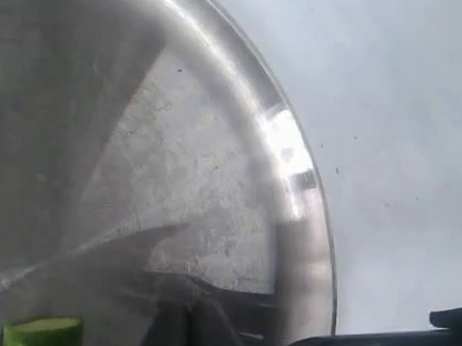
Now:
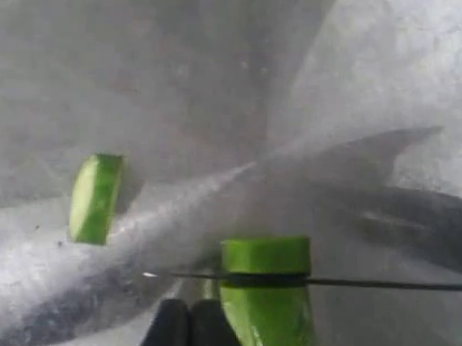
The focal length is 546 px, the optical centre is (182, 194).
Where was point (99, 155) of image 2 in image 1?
out of view
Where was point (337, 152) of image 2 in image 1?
[118, 252]
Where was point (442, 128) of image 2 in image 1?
[199, 230]
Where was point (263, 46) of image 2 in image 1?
[56, 162]
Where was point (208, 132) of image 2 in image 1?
[4, 237]
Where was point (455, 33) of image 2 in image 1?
[209, 158]
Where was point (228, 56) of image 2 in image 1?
[25, 169]
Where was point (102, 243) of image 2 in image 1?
out of view
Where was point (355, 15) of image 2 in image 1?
[133, 140]
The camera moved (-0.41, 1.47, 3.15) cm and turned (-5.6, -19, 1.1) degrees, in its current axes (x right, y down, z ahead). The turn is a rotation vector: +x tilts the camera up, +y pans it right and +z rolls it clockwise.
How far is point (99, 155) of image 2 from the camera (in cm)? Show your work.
In image 1: out of view, so can't triangulate
Depth ≈ 15.0 cm
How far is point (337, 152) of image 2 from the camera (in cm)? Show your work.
In image 1: (118, 252)
Lens distortion: small
Without the rotation = (118, 252) rotated by (5.6, 19, -1.1) degrees = (302, 198)
Shift in y = 198 − 152 = 46 px
Pixels from centre = 198 − 194 = 4 px
Depth = (focal length × move down − pixels from centre × move ahead) / shift = (546 × 1.47 − 4 × 3.15) / 46 = (802.62 − 12.6) / 46 = 790.02 / 46 = 17.2 cm
